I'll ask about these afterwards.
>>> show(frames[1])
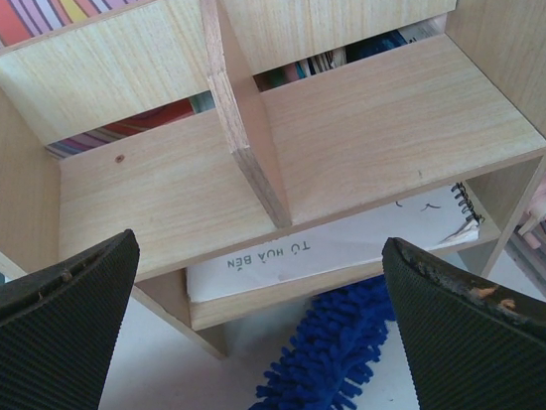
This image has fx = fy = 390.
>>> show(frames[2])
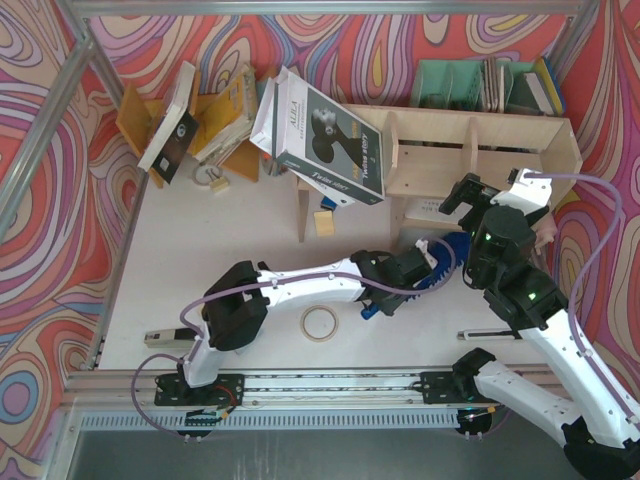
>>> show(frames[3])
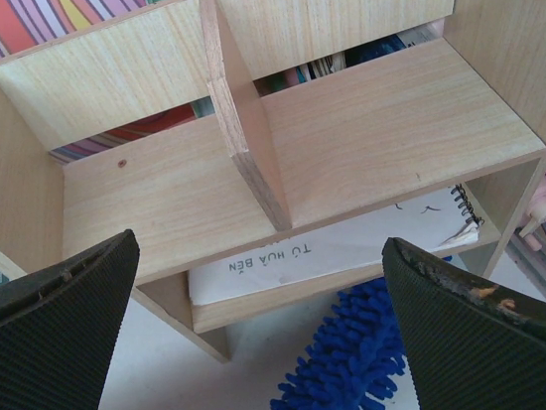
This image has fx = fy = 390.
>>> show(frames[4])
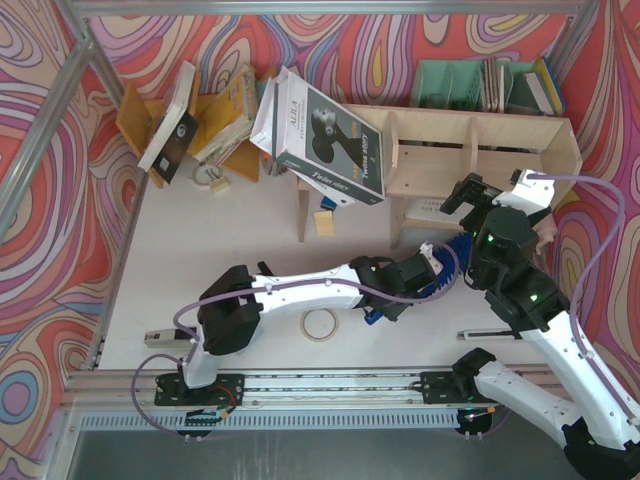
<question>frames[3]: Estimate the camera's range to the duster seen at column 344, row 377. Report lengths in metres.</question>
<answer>approximately 0.345 m</answer>
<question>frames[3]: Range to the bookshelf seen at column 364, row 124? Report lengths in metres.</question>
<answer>approximately 0.318 m</answer>
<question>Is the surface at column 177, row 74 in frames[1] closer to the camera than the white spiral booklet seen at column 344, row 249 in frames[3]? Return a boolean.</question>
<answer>true</answer>
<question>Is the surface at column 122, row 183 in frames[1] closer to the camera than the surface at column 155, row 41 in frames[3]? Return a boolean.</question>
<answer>false</answer>
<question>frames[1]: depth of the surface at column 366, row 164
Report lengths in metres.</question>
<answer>approximately 0.292 m</answer>
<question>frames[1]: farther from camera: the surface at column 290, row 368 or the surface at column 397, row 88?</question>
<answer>the surface at column 290, row 368</answer>
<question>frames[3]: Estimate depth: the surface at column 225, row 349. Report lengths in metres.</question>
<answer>approximately 0.480 m</answer>
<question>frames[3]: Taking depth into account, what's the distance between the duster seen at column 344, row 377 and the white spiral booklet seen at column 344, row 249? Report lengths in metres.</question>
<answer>approximately 0.114 m</answer>
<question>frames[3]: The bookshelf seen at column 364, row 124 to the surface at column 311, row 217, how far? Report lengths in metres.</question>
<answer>approximately 0.095 m</answer>
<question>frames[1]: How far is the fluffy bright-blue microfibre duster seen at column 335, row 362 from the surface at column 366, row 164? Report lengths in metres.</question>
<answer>approximately 0.198 m</answer>
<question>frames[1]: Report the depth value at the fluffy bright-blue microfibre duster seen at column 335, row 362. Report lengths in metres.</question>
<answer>approximately 0.374 m</answer>
